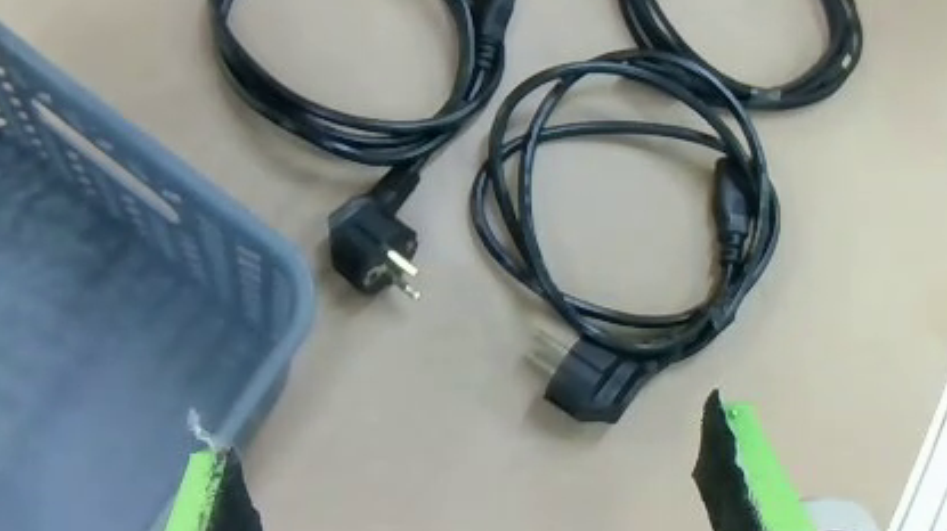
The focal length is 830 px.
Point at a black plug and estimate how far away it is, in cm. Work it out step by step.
Location: (375, 249)
Endpoints: (372, 190), (374, 293)
Size in the image = sqrt((374 - 372)^2 + (293 - 190)^2) = 103 px
True size ≈ 4.8 cm
Depth = focal length * true size / size in the image = 830 * 4.8 / 103 = 38.7 cm
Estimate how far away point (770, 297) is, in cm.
42.6
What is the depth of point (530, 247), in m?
0.391
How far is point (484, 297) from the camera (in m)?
0.396
